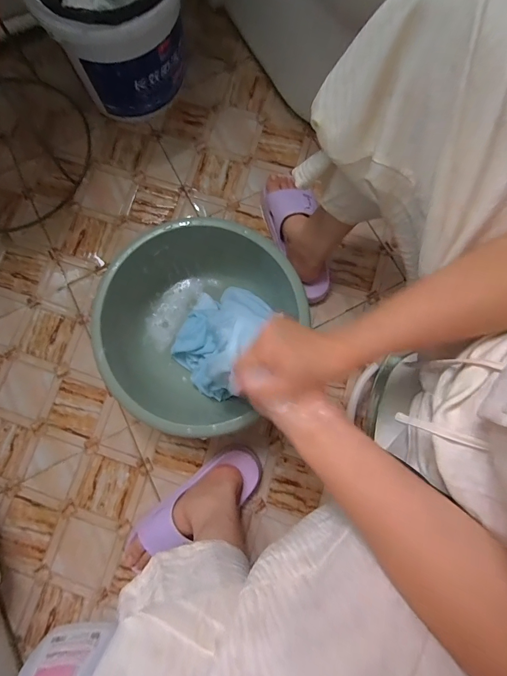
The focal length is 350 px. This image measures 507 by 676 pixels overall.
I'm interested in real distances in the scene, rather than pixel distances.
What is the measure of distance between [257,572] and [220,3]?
1.005m

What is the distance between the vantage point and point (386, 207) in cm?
40.2

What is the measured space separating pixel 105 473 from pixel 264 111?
0.783 metres

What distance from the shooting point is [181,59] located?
668 millimetres

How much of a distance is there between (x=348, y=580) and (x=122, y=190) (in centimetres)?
70.3

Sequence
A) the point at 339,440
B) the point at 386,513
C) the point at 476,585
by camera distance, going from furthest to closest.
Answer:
1. the point at 339,440
2. the point at 386,513
3. the point at 476,585

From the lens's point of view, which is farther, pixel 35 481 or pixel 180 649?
pixel 35 481

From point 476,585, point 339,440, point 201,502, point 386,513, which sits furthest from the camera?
point 201,502

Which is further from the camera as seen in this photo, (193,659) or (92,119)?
(92,119)

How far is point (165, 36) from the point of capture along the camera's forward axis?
51.1cm

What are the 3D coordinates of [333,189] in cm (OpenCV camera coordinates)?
(10.2, -20.1, 45.8)

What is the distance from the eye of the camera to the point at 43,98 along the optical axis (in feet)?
2.163

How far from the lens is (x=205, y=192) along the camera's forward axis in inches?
27.57

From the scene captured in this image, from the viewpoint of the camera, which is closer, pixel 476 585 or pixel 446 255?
pixel 476 585

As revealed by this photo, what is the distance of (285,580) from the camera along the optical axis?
0.347 meters

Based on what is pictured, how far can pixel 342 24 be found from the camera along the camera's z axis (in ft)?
1.652

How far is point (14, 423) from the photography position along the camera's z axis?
2.026ft

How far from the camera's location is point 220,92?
693mm

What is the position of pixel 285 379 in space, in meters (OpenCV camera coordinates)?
(0.027, 0.035, 0.363)

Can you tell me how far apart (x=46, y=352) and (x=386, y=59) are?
2.238 feet

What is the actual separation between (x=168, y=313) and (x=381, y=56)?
50.0 cm

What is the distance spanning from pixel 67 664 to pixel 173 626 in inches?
14.10

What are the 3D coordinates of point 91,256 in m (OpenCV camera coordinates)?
(-0.332, -0.171, 0.659)
